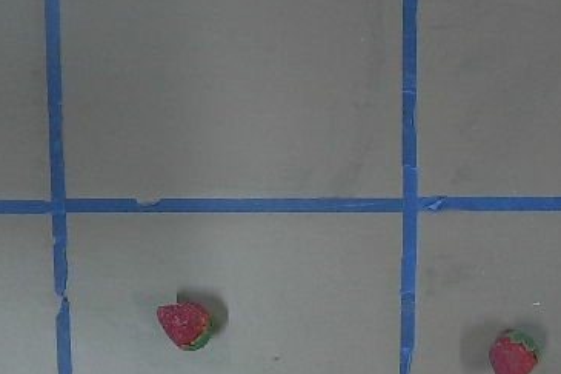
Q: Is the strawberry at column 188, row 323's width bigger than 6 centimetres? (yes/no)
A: No
